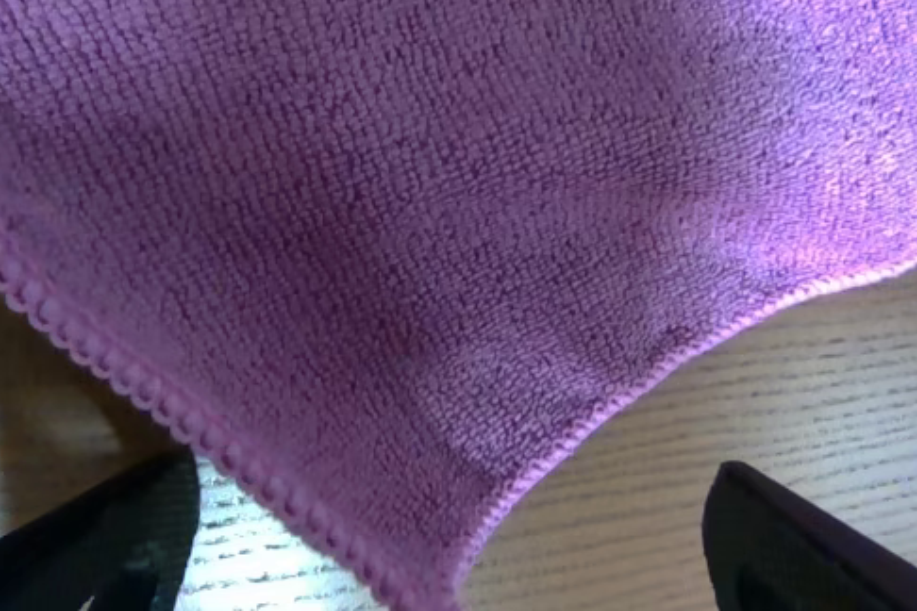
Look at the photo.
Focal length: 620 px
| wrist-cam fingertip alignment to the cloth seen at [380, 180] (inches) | 0.4 left, 1.7 up |
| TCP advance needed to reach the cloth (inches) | 0.8 |
